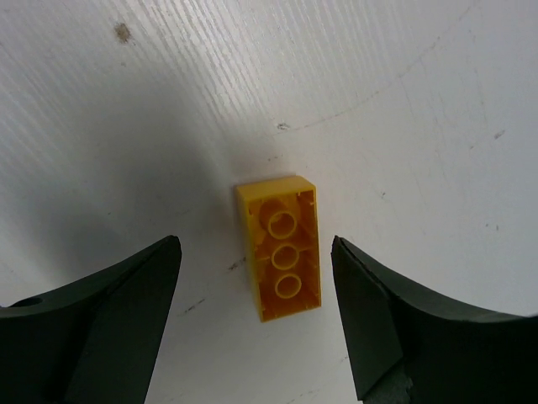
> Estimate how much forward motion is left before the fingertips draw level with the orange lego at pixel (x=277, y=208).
0.008 m
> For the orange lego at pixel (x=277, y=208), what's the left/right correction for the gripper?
Right: 0.010 m
